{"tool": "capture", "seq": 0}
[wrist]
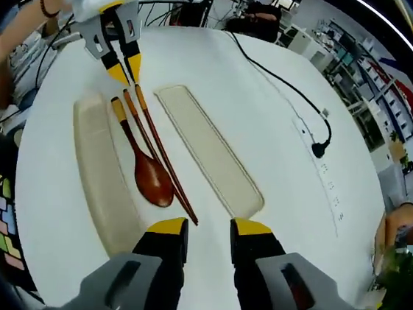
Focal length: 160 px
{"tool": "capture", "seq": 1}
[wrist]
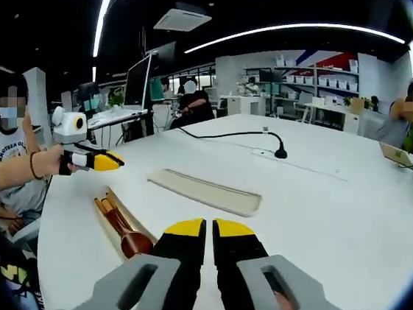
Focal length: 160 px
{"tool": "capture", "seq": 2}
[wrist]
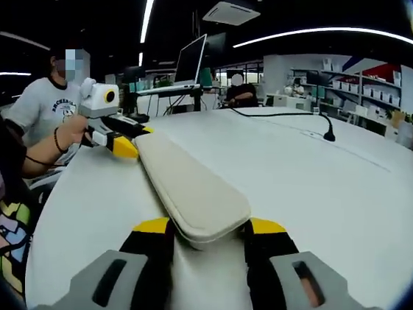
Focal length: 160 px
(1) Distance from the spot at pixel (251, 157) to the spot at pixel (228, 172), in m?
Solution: about 0.063 meters
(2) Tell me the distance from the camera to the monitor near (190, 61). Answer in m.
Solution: about 0.648 meters
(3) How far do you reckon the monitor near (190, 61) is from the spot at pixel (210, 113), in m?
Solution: about 0.290 meters
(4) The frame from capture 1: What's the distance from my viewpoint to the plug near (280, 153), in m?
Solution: about 0.384 meters
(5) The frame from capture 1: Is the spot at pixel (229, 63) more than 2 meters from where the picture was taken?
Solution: yes
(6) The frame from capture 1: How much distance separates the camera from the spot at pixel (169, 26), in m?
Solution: about 2.294 meters
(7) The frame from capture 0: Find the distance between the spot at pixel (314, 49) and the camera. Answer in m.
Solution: about 1.877 meters
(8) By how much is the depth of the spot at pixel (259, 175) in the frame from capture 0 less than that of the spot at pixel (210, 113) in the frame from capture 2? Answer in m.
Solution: 0.418 meters
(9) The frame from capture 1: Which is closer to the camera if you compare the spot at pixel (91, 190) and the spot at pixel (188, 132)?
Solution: the spot at pixel (91, 190)
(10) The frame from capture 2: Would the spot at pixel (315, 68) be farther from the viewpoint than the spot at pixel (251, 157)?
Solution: yes
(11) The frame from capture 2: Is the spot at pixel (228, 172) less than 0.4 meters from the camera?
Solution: yes
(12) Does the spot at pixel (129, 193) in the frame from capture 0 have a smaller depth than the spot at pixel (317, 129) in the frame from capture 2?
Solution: yes
